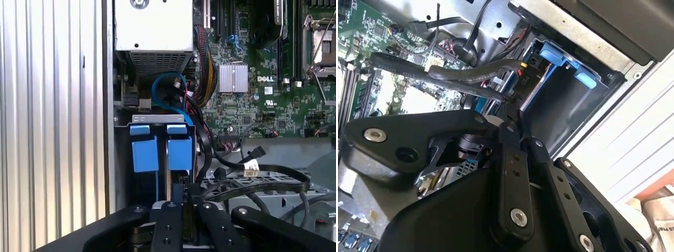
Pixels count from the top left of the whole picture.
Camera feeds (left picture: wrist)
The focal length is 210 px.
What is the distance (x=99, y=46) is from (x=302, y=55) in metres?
0.318

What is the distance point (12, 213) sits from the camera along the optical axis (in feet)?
1.044

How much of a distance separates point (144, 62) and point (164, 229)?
149 millimetres

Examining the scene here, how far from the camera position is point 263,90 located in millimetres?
320

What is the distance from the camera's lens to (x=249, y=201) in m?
0.241

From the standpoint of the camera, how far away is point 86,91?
32.4 centimetres

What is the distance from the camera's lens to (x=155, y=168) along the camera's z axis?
0.177 metres

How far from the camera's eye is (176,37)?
0.165m

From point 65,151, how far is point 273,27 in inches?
13.26

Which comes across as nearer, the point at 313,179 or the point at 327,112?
the point at 313,179

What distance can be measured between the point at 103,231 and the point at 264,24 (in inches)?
11.58

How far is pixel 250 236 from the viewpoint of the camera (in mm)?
98

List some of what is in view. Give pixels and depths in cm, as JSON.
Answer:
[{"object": "green motherboard", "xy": [263, 99], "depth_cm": 32.1}, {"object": "disk", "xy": [179, 154], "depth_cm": 17.8}]

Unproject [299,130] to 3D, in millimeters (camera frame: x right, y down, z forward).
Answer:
(209, 4, 328)

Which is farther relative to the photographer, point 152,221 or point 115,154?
point 115,154

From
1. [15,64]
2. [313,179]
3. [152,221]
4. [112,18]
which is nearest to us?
[152,221]

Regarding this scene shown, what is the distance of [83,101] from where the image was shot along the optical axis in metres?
0.323

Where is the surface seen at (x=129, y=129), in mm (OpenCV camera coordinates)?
(-33, 1, 178)
